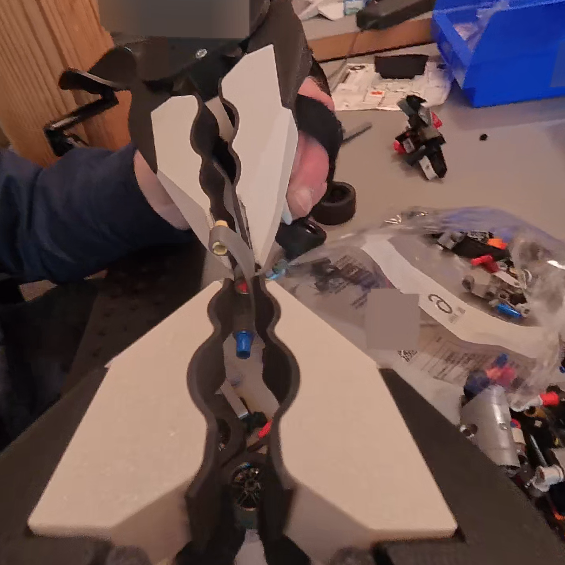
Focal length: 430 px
Now determine: the surface at 514,494 or the surface at 398,135, which is farther from the camera? -> I'd go with the surface at 398,135.
What is the distance between the surface at 157,559 and the surface at 0,443, measured point to point? -> About 12.9 inches.
In this photo, does the surface at 480,441 lie less than 20 inches from the point the shot was taken from? Write 1 for yes and 0 for no. -> 1
Quick one: depth of the surface at 504,33? -> Close to 19.9 inches.
Please report the distance between the lens and the surface at 0,443. -> 12.2 inches.
For this image, determine the depth of the surface at 157,559. -> 2.6 inches.
What's the range from the camera to the surface at 541,401? -> 9.2 inches, roughly.
